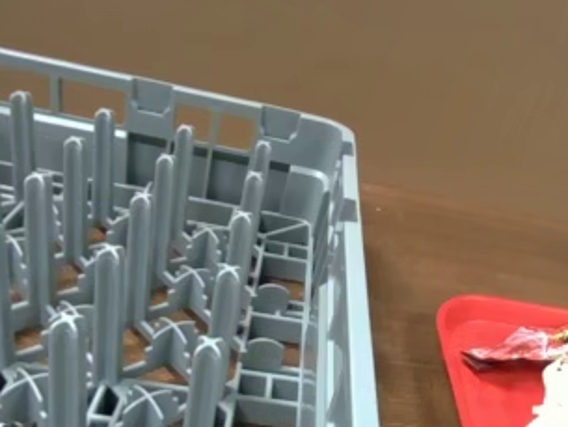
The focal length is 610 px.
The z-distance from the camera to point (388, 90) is 58.4 centimetres.
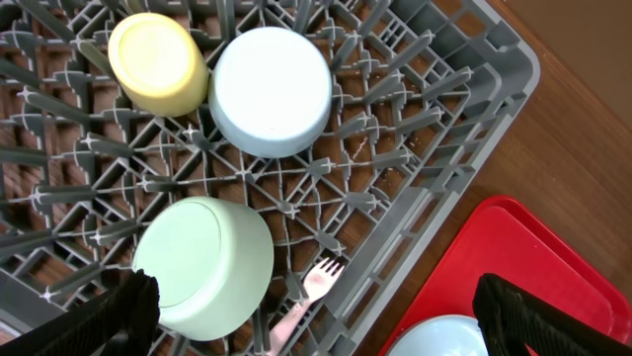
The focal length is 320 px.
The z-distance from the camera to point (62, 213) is 31.0 centimetres.
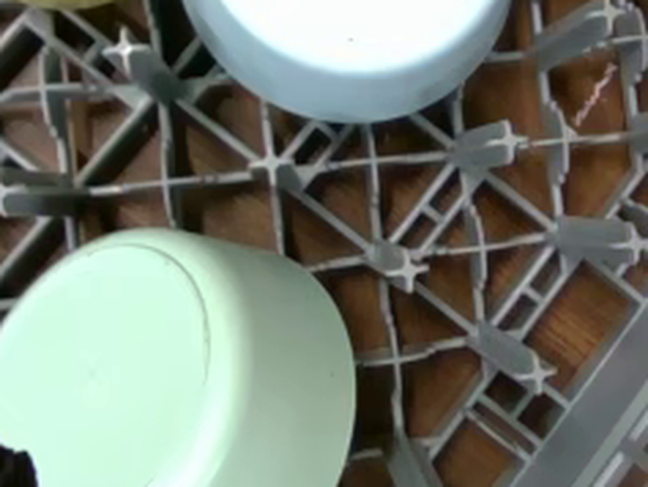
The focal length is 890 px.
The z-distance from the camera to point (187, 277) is 26.0 centimetres.
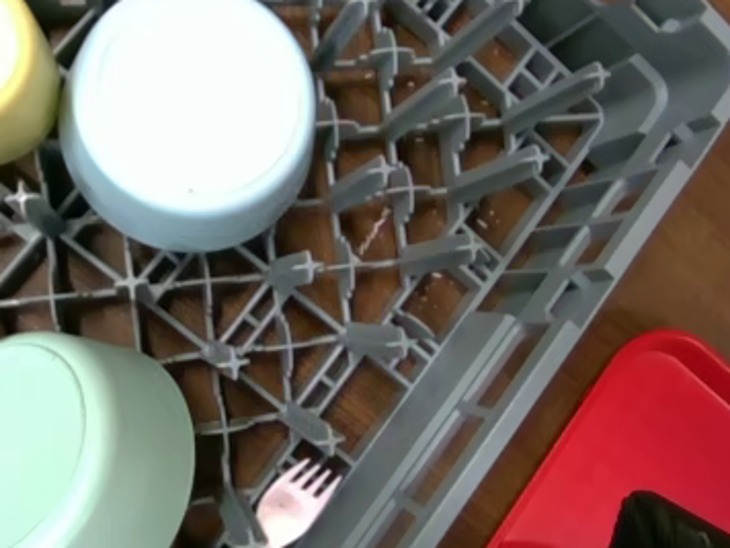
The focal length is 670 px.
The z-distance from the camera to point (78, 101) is 25.2 centimetres.
